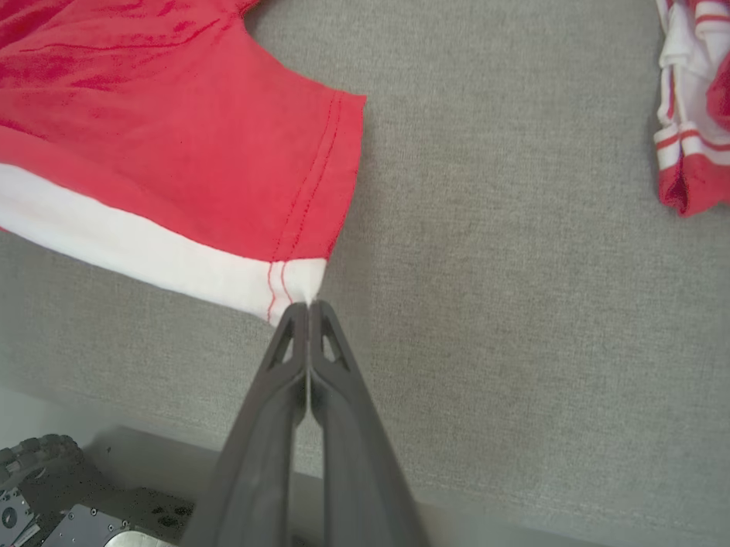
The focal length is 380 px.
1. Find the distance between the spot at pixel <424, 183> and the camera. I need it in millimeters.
199 millimeters
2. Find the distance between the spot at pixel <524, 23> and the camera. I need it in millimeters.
213 millimeters
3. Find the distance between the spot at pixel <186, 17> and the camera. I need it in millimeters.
211 millimeters
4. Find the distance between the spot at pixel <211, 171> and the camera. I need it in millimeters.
196 millimeters
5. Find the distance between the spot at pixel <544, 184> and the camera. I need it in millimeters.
195 millimeters
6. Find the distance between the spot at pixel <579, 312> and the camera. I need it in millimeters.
187 millimeters
